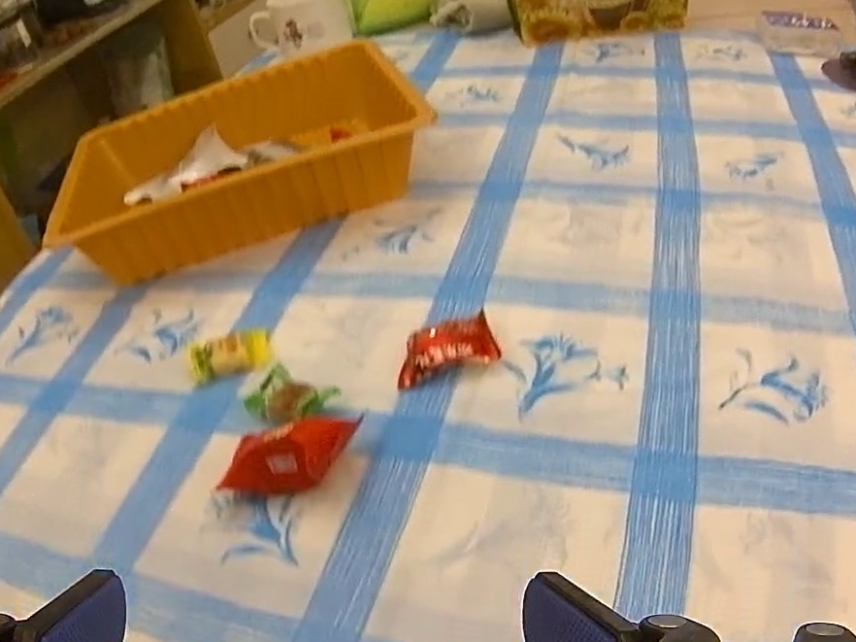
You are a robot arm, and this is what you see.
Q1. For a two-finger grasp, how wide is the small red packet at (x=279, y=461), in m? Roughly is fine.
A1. 0.03

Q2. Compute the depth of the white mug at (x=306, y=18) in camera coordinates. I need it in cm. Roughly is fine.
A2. 69

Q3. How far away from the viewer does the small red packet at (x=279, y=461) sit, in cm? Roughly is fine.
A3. 32

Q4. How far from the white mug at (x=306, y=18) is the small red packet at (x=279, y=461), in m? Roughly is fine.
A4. 0.57

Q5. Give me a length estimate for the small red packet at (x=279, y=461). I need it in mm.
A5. 60

